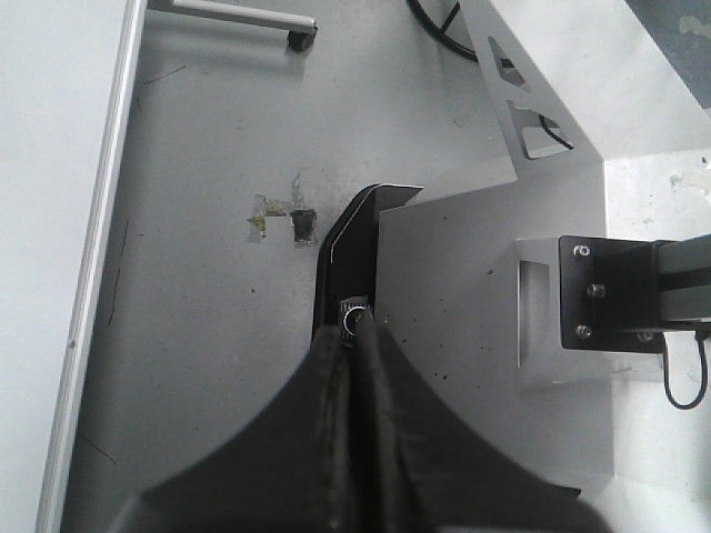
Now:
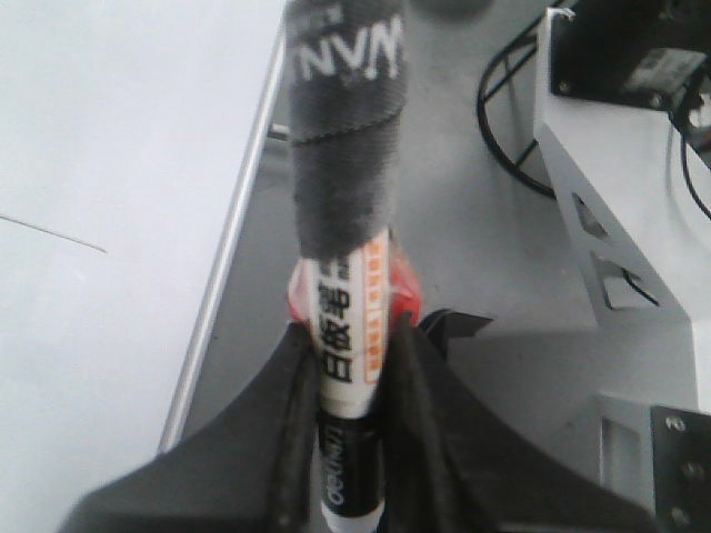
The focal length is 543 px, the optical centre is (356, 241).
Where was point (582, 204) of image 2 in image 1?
[498, 49]
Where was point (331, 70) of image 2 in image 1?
moved
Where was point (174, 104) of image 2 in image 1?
out of view
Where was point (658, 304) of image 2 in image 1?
[572, 148]
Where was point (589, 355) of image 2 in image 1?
[508, 207]
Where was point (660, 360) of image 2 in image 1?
[572, 202]
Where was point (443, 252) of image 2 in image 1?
[372, 127]
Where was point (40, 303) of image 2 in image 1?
out of view
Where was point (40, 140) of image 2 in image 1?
out of view
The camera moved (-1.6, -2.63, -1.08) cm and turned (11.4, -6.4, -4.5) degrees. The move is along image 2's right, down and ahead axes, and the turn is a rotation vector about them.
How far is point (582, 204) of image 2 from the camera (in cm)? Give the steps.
Same point in image 1: (498, 49)
Lens distortion: small
Corrected for the turn = (498, 49) rotated by (-11.4, 6.4, 4.5) degrees = (567, 173)
Shift in y = 173 - 204 = -31 px
Pixels from centre = 173 - 241 = -68 px
Depth = (focal length * move down - pixels from centre * move ahead) / shift = (543 * (-2.63) - (-68) * (-1.08)) / (-31) = (-1428.09 - 73.44) / (-31) = -1501.53 / (-31) = 48.4 cm
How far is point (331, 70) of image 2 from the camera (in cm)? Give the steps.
Same point in image 1: it moved, so can't triangulate
Estimated depth ≈ 7.9 cm
